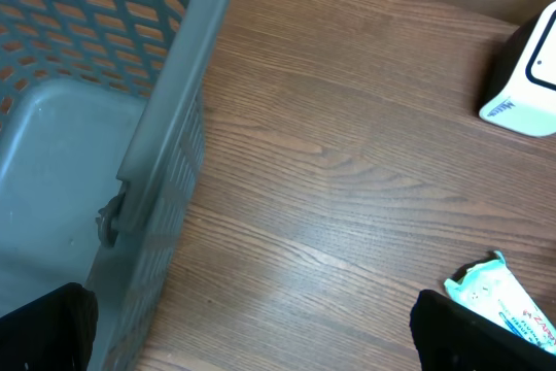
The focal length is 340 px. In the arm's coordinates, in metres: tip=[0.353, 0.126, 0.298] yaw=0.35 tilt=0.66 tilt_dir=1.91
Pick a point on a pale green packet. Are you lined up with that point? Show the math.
Pale green packet: pixel (488, 290)
Going straight down, the gripper lands at: (246, 267)
Error right in the image ≈ 0.270 m
Error up in the image ≈ -0.024 m
Image right, in the arm's axes = (cos(yaw), sin(yaw)) = (cos(0.35), sin(0.35)) = (0.939, 0.343)
Image up, in the arm's axes = (-sin(yaw), cos(yaw)) = (-0.343, 0.939)
Move = error right · image right + error up · image up = 0.270 · (0.939, 0.343) + (-0.024) · (-0.343, 0.939) = (0.262, 0.070) m
Goal = tip + move = (0.353, 0.126) + (0.262, 0.070) = (0.615, 0.196) m
Distance to move = √(0.262² + 0.070²) = 0.271 m
Lined up (within 0.02 m)? 0.271 ≥ 0.02, so no
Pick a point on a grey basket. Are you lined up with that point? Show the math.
Grey basket: pixel (41, 87)
Going straight down, the gripper lands at: (246, 267)
Error right in the image ≈ -0.247 m
Error up in the image ≈ 0.208 m
Image right, in the arm's axes = (cos(yaw), sin(yaw)) = (cos(0.35), sin(0.35)) = (0.939, 0.343)
Image up, in the arm's axes = (-sin(yaw), cos(yaw)) = (-0.343, 0.939)
Move = error right · image right + error up · image up = -0.247 · (0.939, 0.343) + 0.208 · (-0.343, 0.939) = (-0.303, 0.111) m
Goal = tip + move = (0.353, 0.126) + (-0.303, 0.111) = (0.050, 0.237) m
Distance to move = √((-0.303)² + 0.111²) = 0.323 m
Lined up (within 0.02 m)? 0.323 ≥ 0.02, so no
